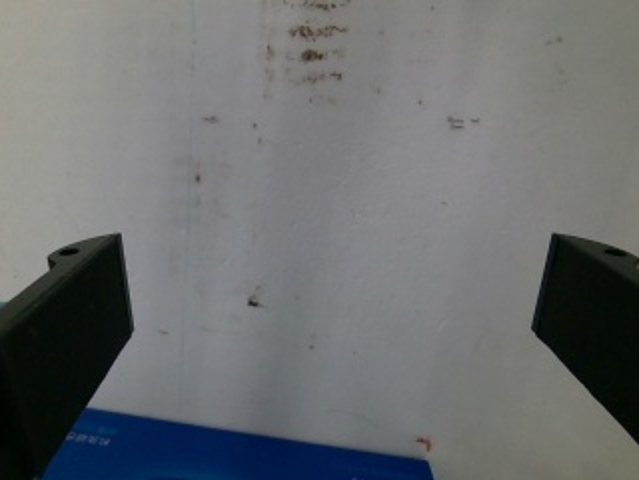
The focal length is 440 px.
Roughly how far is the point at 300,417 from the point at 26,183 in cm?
20.7

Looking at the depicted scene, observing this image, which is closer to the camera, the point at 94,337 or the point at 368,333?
the point at 94,337

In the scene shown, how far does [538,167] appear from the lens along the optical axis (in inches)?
9.04

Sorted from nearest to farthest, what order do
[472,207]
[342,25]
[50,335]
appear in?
[50,335]
[342,25]
[472,207]

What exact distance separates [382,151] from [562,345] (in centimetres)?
14.9

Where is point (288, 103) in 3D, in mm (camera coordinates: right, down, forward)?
(-16, -70, 222)

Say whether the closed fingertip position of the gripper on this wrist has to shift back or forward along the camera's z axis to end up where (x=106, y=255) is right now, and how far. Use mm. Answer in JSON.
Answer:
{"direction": "back", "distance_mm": 28}

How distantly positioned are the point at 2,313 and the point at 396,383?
22.7 centimetres

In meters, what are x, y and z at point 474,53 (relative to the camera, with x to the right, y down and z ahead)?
(0.076, -0.092, 0.217)

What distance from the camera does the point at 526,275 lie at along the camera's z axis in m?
0.243

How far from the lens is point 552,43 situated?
0.216 m

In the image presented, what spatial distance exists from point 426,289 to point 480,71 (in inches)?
4.55

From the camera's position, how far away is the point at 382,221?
23.5cm

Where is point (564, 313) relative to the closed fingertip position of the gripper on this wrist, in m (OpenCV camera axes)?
(0.049, 0.008, -0.019)

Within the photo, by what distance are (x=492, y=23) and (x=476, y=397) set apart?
0.202 meters

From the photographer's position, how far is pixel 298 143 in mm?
226

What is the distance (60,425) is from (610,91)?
262 millimetres

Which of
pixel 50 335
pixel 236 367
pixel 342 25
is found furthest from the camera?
pixel 236 367

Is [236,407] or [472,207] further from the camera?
[236,407]

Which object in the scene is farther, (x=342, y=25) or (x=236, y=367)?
(x=236, y=367)

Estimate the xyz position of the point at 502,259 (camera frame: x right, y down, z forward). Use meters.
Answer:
(0.098, 0.010, 0.241)

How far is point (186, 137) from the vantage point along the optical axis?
22.5 cm

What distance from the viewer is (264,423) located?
0.263 metres

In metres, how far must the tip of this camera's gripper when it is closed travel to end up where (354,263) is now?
0.128

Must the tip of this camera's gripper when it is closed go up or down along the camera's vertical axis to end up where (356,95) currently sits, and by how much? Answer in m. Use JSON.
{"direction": "up", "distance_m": 0.081}

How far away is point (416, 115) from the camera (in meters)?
0.223

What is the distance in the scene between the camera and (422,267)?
0.792 feet
